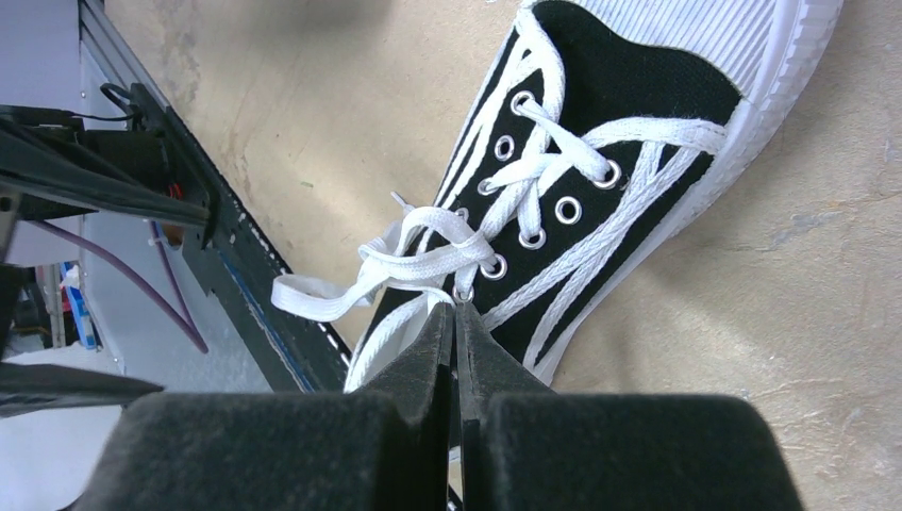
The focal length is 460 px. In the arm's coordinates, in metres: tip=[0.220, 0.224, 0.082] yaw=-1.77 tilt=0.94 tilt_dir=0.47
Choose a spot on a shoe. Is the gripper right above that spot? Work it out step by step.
Shoe: pixel (637, 96)
Spot straight below the gripper: (564, 271)
Error right in the image ≈ 0.043 m
Error up in the image ≈ 0.065 m
Image right, in the arm's axes = (cos(yaw), sin(yaw)) = (cos(-1.77), sin(-1.77)) = (-0.198, -0.980)
Image up, in the arm's axes = (-sin(yaw), cos(yaw)) = (0.980, -0.198)
Move = error right × image right + error up × image up = 0.043 × (-0.198, -0.980) + 0.065 × (0.980, -0.198) = (0.055, -0.055) m
Target = tip + move = (0.220, 0.224) + (0.055, -0.055) = (0.275, 0.169) m
Distance to move = √(0.055² + (-0.055)²) = 0.078 m
Lined up (within 0.02 m)? 0.078 ≥ 0.02, so no
